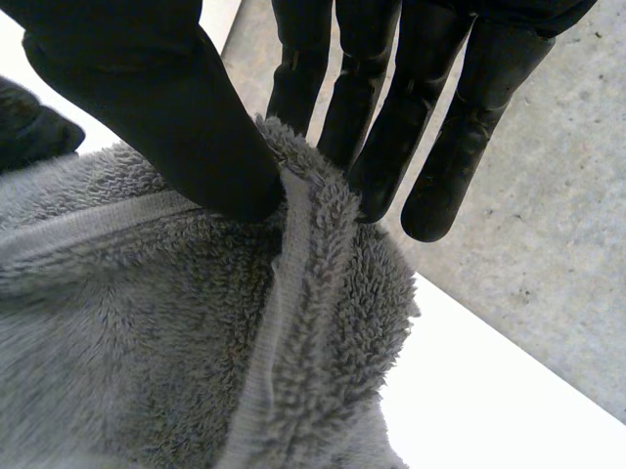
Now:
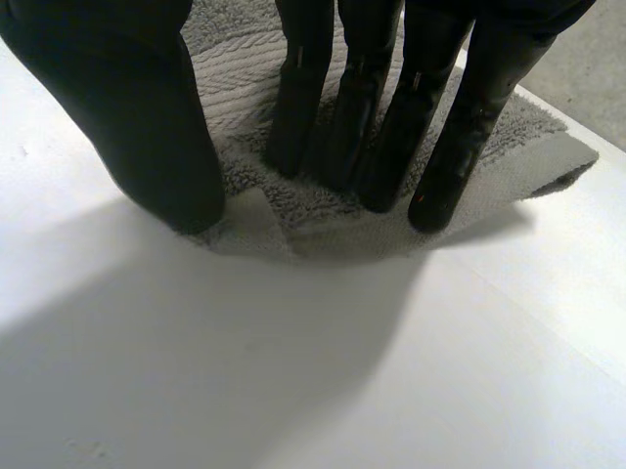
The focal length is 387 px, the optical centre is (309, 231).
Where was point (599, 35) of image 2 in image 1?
out of view
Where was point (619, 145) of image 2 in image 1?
out of view
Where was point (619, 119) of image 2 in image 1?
out of view
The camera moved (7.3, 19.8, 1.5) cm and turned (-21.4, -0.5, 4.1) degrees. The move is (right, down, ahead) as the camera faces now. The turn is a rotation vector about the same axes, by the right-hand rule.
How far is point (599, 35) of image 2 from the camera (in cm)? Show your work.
Match in image 1: out of view, so can't triangulate
Depth ~ 51.1 cm
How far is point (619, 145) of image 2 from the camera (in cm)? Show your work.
Match in image 1: out of view, so can't triangulate
Depth ~ 54.8 cm
